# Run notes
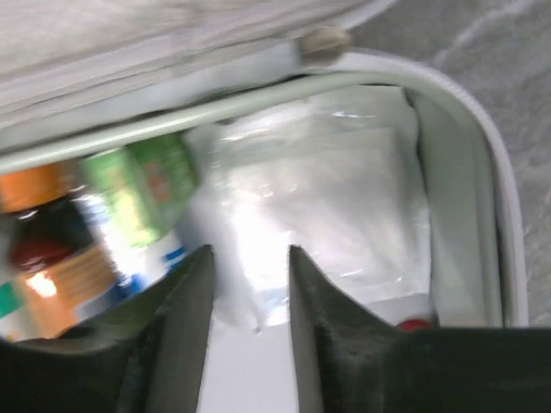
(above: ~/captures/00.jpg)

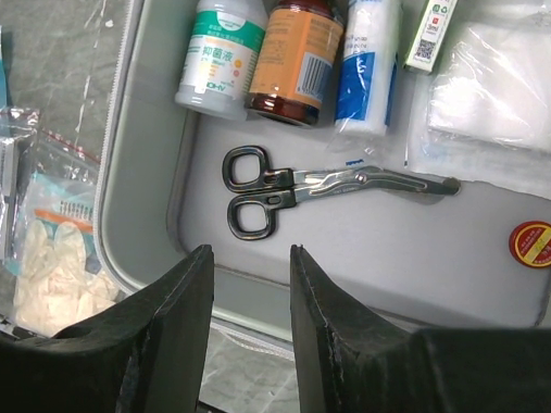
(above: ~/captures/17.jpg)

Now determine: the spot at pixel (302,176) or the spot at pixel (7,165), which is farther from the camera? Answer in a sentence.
The spot at pixel (7,165) is farther.
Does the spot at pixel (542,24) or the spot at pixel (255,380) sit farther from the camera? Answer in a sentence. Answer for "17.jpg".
The spot at pixel (255,380) is deeper.
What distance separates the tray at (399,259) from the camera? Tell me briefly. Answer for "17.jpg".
Roughly 26.0 cm.
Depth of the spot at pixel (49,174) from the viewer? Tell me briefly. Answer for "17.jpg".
Roughly 33.6 cm from the viewpoint.
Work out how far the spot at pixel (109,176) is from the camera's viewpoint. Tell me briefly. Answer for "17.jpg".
23.0 cm, roughly.
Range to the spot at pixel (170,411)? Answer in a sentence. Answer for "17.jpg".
It's about 8.8 cm away.
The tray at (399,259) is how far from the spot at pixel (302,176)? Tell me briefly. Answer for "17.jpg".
About 7.8 cm apart.
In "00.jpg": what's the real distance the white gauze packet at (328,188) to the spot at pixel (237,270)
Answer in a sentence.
They're about 6.2 cm apart.
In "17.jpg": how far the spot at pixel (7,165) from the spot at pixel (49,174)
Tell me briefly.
Close to 4.5 cm.
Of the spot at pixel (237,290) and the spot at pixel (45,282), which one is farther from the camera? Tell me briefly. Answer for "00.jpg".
the spot at pixel (237,290)
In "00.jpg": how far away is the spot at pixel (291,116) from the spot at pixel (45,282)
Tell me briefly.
Roughly 12.7 cm.
